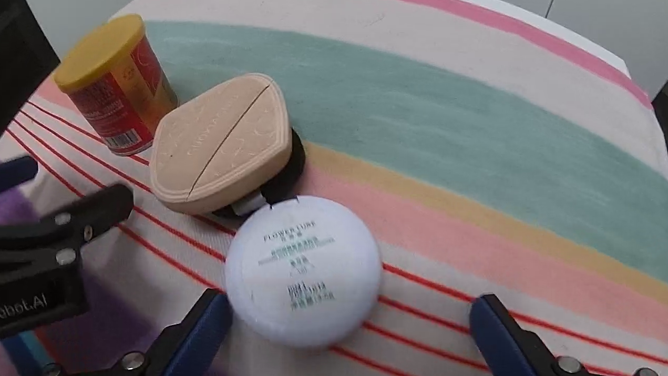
Q1. I'm about to grab the white round jar. How wide is it?
(A) 4.5 inches
(B) 2.2 inches
(C) 3.1 inches
A1. B

Q2. I want the one farther from the camera, the beige compact or the striped tabletop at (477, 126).
(A) the beige compact
(B) the striped tabletop
A2. B

